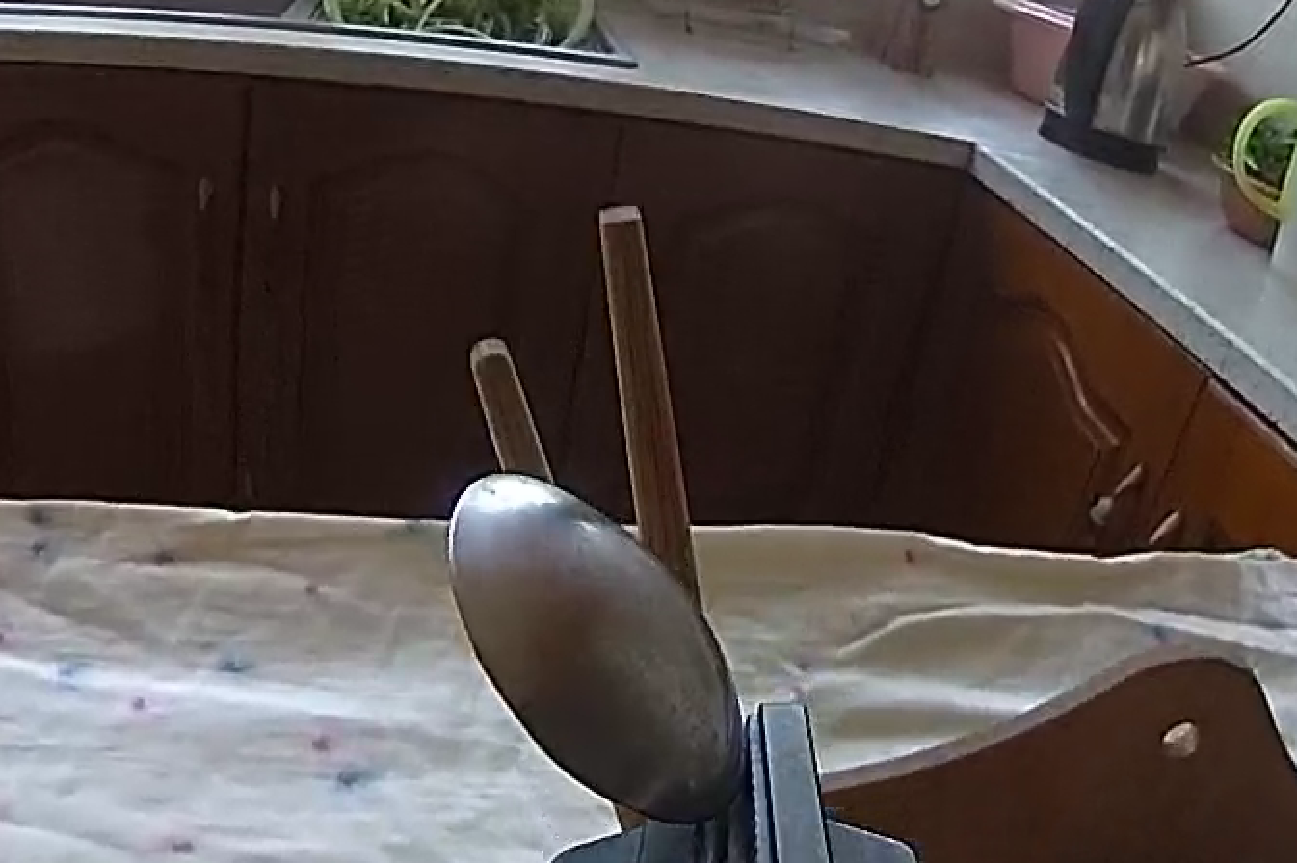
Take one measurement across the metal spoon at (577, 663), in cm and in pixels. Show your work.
Physical size ≈ 1.8 cm
Edge pixels: (518, 717), (673, 578)
Apparent size = √((673 − 518)² + (717 − 578)²) = 208 px
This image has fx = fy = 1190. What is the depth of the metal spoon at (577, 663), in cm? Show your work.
Distance from the camera = focal length × physical size / apparent size = 1190 × 1.8 / 208 = 10.3 cm
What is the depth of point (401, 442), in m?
1.216
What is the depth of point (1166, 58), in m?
1.232
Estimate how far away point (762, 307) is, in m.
1.223
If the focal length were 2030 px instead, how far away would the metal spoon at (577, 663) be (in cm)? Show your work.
Distance from the camera = focal length × physical size / apparent size = 2030 × 1.8 / 208 = 17.6 cm
